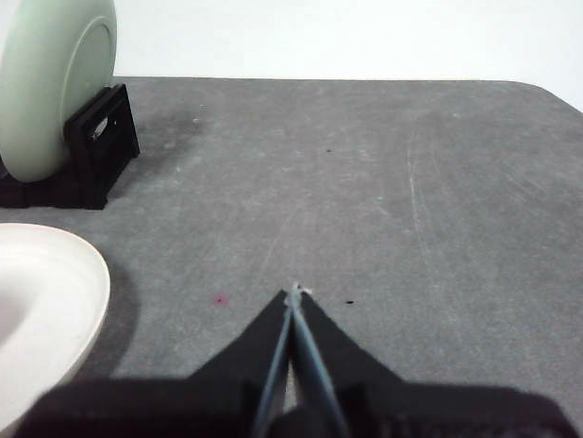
Q1. What's the distance from my viewpoint to the yellow plate located at (35, 313) (m)?
A1. around 0.280 meters

Q2. I want to know how far the spot at pixel (333, 351) is from the camera. [m]
A2. around 0.090 meters

Q3. Please tell me the depth of the spot at pixel (291, 312) as seen from the camera. [m]
A3. around 0.110 meters

Q4. The yellow plate located at (35, 313) from the spot at pixel (492, 204), distance (m)?
A4. around 0.381 meters

Q5. What depth would a depth sensor at the camera report for the spot at pixel (279, 267) (m)?
A5. around 0.323 meters

Q6. Estimate how far from the lens the spot at pixel (446, 348) is. [m]
A6. around 0.262 meters

Q7. How much is the distance from the spot at pixel (279, 267) to the spot at pixel (446, 348) (m)?
A7. around 0.129 meters

Q8. Find the distance between the spot at pixel (363, 329) and the camera. [m]
A8. around 0.274 meters

